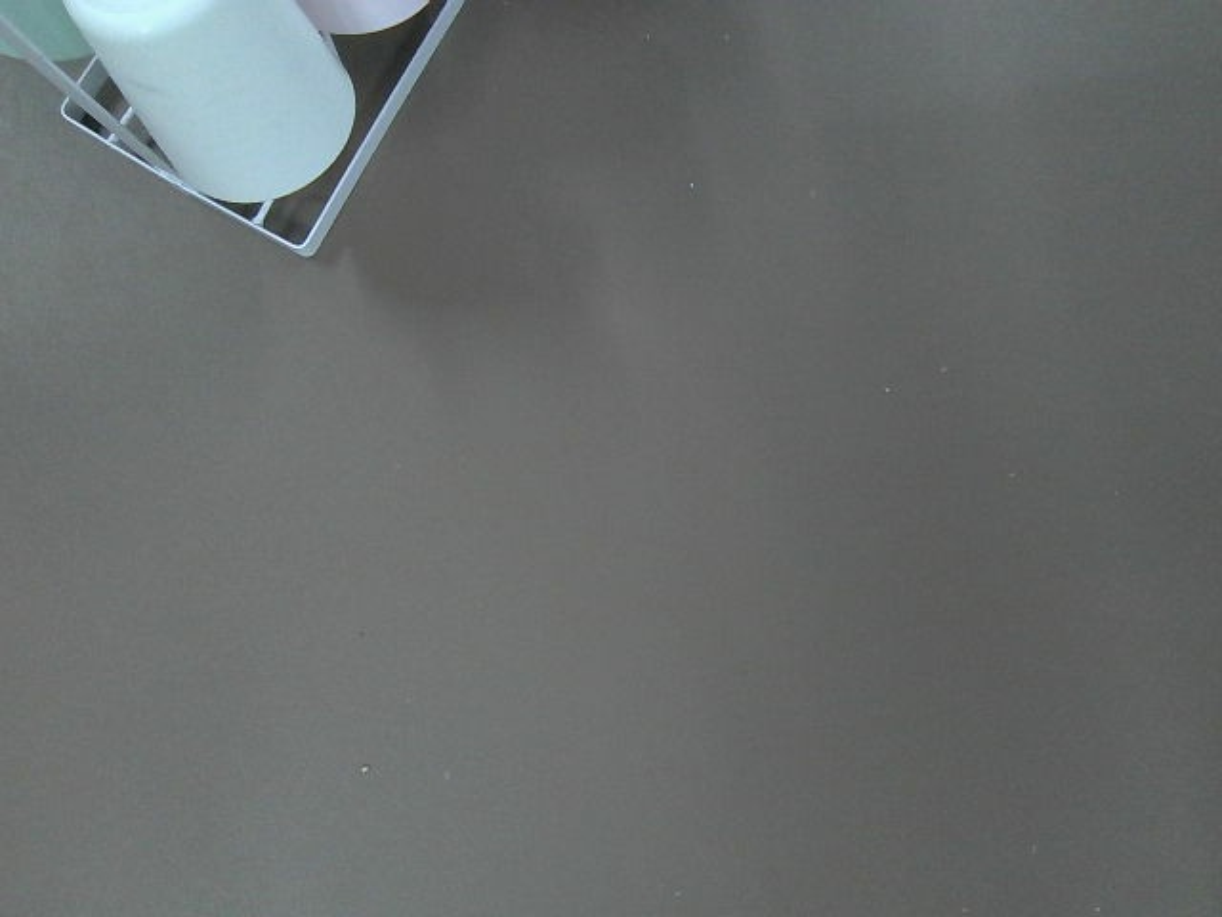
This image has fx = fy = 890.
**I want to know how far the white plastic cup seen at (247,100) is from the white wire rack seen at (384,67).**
6 inches

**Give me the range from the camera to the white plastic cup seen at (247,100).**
12 inches

